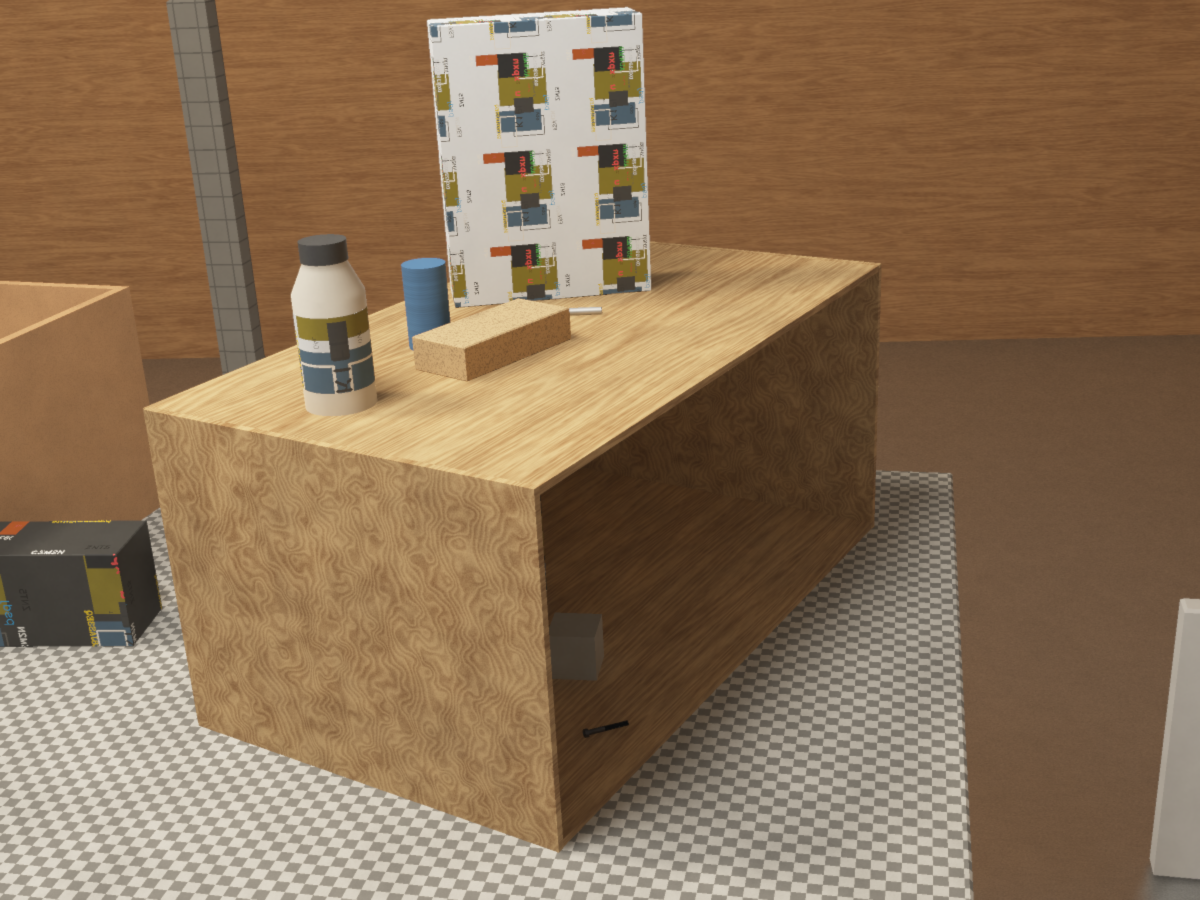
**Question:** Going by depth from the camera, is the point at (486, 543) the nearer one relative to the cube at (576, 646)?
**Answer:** Yep

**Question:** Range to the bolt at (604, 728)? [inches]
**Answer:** 39

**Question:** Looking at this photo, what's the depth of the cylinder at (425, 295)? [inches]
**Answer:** 40

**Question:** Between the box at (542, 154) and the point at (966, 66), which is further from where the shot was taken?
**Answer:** point at (966, 66)

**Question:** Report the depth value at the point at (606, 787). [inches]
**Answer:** 36

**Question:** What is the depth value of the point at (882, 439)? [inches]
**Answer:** 133

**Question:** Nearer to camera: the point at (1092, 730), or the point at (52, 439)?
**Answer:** point at (52, 439)

